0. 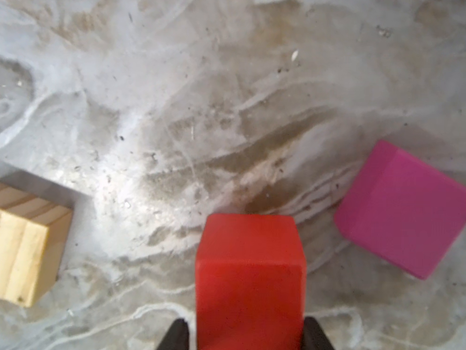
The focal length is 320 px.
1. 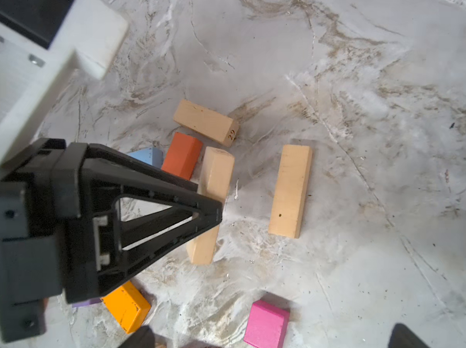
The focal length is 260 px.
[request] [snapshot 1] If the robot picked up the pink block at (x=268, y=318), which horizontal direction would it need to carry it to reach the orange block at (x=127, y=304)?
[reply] Left.
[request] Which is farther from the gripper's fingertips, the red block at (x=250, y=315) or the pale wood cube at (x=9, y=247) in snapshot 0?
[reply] The pale wood cube.
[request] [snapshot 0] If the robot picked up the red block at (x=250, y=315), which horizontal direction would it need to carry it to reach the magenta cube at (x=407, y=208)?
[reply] Right.
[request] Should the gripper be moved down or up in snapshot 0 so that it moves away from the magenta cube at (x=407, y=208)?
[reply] Down.
